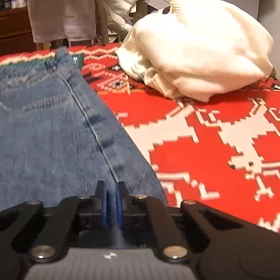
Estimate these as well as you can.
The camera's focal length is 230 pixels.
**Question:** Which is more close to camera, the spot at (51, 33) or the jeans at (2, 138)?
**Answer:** the jeans at (2, 138)

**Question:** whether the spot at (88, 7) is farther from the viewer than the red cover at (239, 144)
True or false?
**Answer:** true

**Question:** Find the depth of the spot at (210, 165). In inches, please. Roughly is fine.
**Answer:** 8 in

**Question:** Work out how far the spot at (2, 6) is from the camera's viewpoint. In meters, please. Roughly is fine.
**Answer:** 1.30 m

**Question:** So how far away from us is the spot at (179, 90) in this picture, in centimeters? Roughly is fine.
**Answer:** 27 cm

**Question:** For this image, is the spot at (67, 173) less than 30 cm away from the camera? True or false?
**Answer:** true

